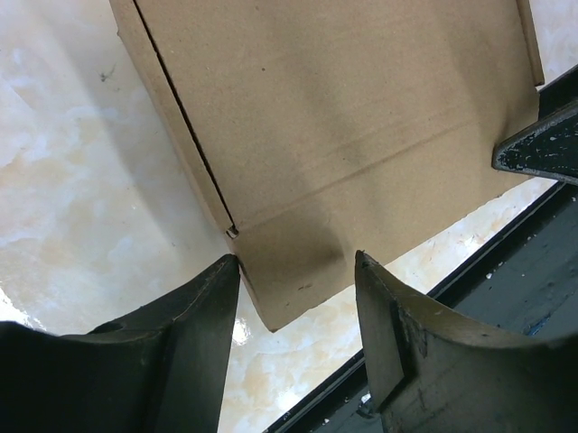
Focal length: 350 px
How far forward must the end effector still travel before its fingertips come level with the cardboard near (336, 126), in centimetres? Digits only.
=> 3.7
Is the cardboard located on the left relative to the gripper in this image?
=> No.
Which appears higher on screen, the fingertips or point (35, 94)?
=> Point (35, 94).
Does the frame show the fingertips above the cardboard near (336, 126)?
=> No.
